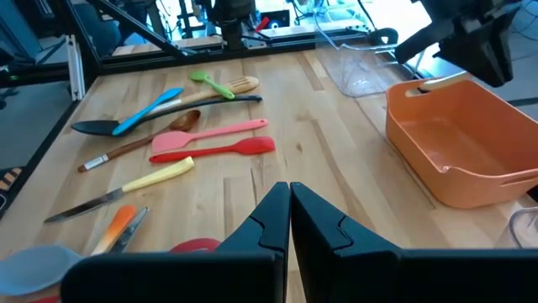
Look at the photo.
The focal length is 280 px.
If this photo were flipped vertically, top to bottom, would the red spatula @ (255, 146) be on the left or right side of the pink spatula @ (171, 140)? Right.
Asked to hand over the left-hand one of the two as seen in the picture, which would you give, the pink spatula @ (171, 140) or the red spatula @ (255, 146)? The pink spatula.
